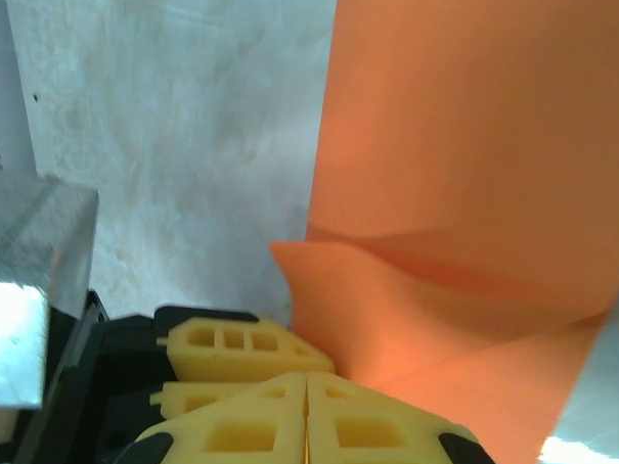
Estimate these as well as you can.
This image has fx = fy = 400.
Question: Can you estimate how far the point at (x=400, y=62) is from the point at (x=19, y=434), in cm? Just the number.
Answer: 14.9

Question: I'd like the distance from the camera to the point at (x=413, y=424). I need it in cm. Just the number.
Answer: 6.6

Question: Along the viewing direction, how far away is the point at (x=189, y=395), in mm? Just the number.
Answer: 119

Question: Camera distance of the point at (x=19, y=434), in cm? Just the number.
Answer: 10.7

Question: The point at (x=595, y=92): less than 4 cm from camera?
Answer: no

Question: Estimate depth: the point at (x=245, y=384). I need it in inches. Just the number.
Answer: 5.0

